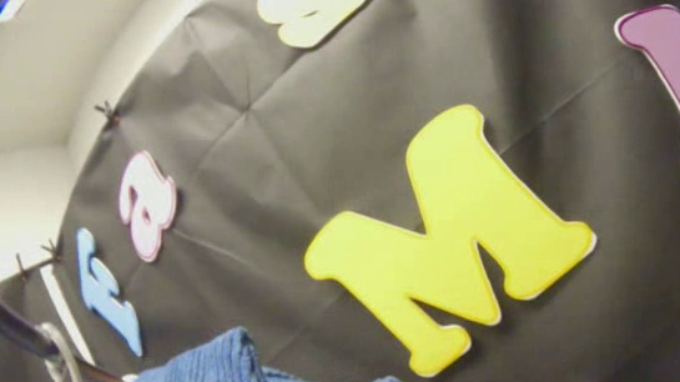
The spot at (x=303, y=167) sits 23.2 inches from the camera.
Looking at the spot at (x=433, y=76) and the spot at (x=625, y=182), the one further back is the spot at (x=433, y=76).
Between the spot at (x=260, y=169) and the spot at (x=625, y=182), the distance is 20.8 inches.
